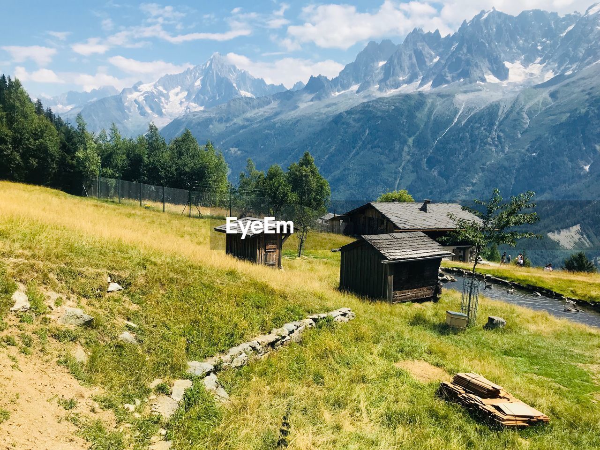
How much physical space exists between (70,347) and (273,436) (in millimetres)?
4911

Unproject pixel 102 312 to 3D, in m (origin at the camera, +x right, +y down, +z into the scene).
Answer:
(-5.29, 2.35, 9.23)

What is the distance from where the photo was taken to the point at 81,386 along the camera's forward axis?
6.98 metres

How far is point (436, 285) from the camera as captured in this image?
908 inches

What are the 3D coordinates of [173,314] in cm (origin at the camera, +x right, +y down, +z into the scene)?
(-392, 277, 1070)

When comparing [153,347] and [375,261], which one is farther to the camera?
[375,261]

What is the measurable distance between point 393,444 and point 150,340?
655cm

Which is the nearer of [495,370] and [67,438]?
[67,438]

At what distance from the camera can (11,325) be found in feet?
24.3

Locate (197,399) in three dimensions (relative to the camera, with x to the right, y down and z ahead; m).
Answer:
(-2.37, 4.02, 7.96)

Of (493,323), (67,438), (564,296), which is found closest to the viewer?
(67,438)

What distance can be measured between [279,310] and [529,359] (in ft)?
33.6

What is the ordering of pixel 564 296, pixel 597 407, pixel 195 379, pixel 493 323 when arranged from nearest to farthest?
pixel 195 379
pixel 597 407
pixel 493 323
pixel 564 296

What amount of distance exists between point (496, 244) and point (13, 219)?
2196cm

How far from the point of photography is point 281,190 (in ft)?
215

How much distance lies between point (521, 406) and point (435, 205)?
43.3 metres

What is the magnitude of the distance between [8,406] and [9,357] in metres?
1.34

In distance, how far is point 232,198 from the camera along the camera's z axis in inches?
1976

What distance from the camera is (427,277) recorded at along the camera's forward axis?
22625 mm

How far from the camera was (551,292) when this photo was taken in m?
30.9

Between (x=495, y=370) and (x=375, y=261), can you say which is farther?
(x=375, y=261)

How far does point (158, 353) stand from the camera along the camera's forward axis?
897 cm

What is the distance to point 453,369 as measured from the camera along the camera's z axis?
11.3 meters
